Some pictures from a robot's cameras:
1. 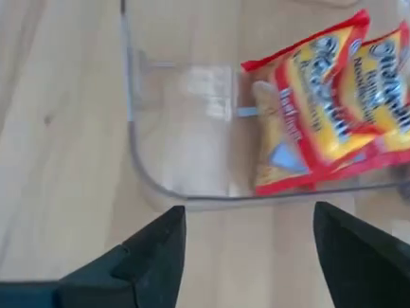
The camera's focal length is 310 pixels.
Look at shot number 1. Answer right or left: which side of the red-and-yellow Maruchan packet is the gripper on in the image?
left

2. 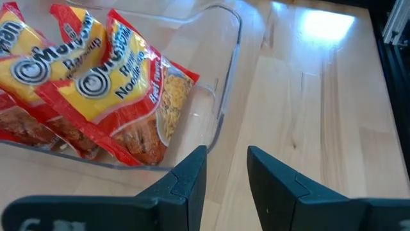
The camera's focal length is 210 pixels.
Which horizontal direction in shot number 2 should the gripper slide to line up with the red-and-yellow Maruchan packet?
left

